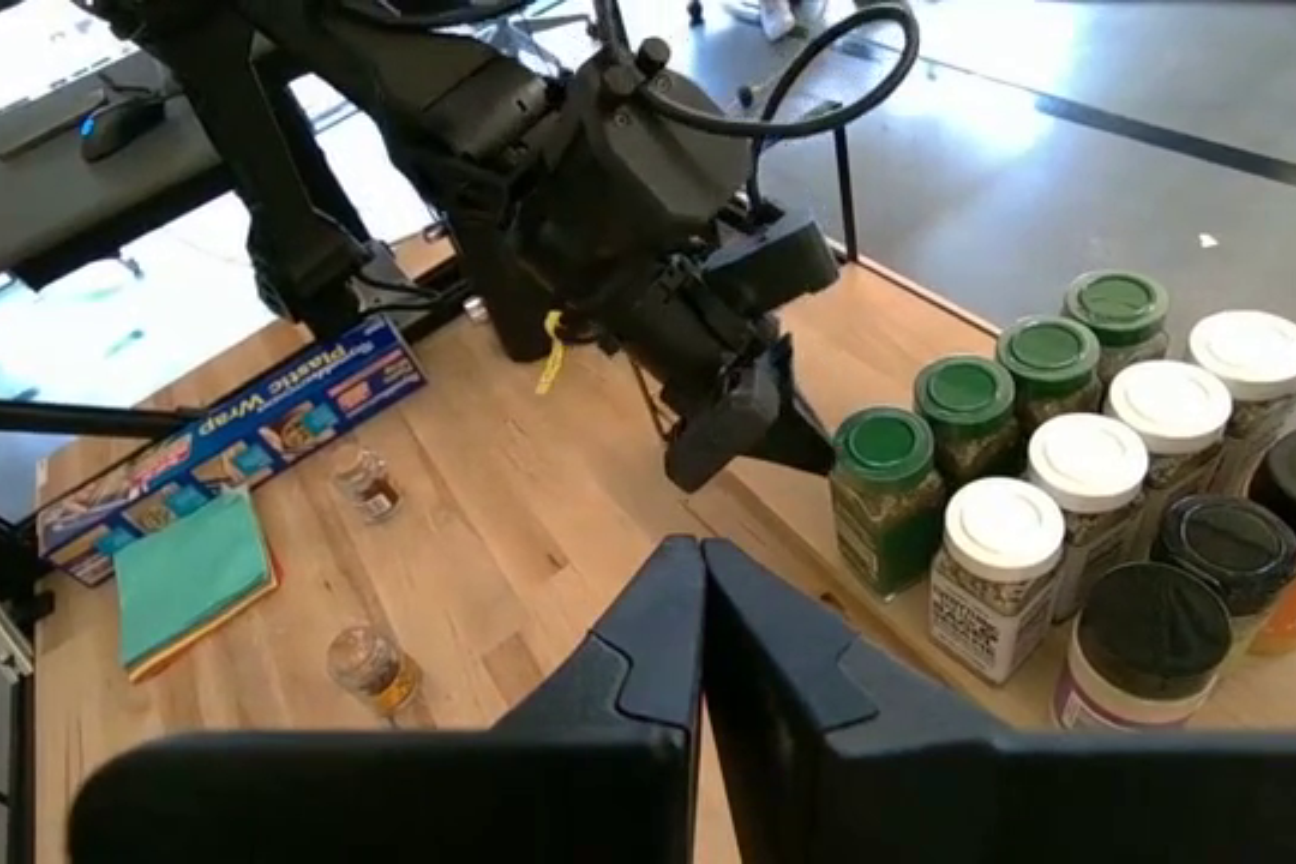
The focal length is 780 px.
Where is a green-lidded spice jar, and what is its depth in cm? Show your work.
Location: (1047, 346)
Endpoints: (1016, 379), (1098, 352)
Apparent size = √((1098 − 1016)² + (379 − 352)²) = 86 px
Physical size ≈ 3.9 cm
Depth = focal length × physical size ÷ apparent size = 780 × 3.9 ÷ 86 = 35.4 cm
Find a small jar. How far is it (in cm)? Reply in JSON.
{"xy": [1254, 349], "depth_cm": 33.6}
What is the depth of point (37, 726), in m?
0.594
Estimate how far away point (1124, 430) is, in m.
0.328
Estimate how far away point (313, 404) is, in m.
0.690
